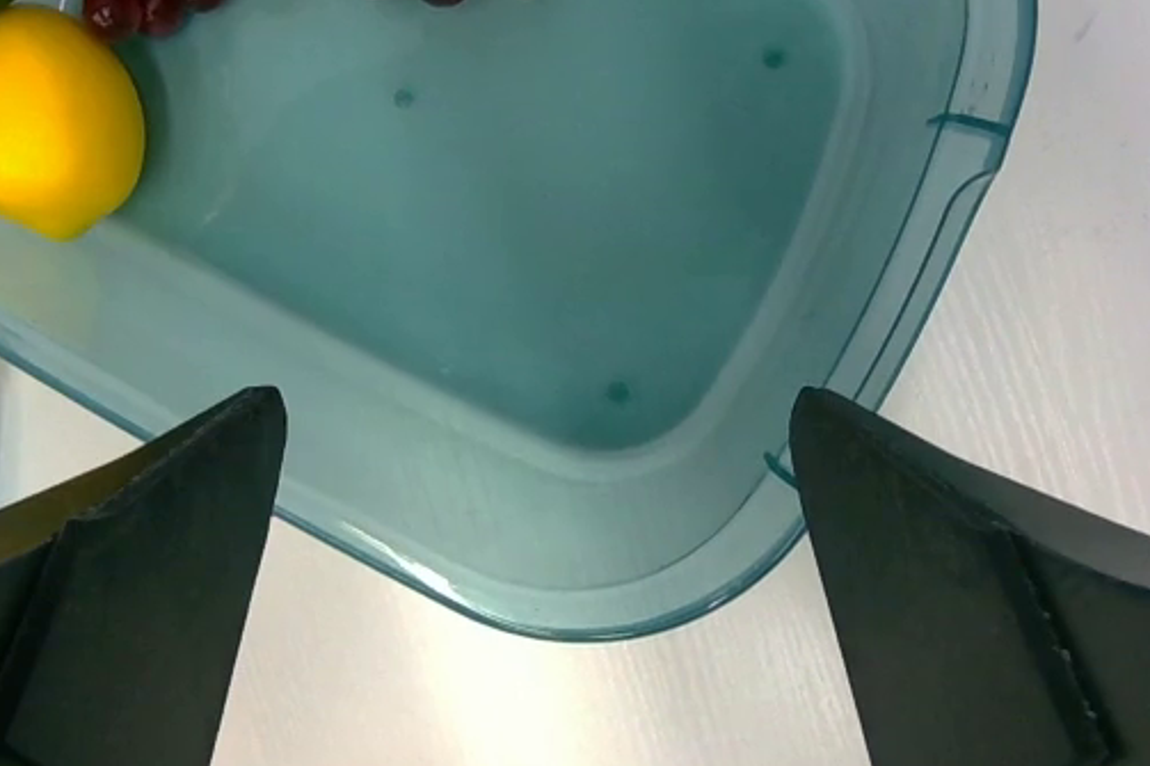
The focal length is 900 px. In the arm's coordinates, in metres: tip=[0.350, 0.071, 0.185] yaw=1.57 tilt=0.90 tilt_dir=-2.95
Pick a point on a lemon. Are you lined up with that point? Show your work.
Lemon: pixel (40, 113)
Where the gripper would land if lowered straight down: (659, 352)
Gap right in the image ≈ -0.204 m
Gap up in the image ≈ 0.086 m
Image right, in the arm's axes = (cos(yaw), sin(yaw)) = (cos(1.57), sin(1.57)) = (0.001, 1.000)
Image up, in the arm's axes = (-sin(yaw), cos(yaw)) = (-1.000, 0.001)
Move = gap right · image right + gap up · image up = -0.204 · (0.001, 1.000) + 0.086 · (-1.000, 0.001) = (-0.086, -0.204) m
Goal = tip + move = (0.350, 0.071) + (-0.086, -0.204) = (0.264, -0.133) m
Length of the move = √((-0.086)² + (-0.204)²) = 0.221 m
Lined up (within 0.02 m)? 0.221 ≥ 0.02, so no
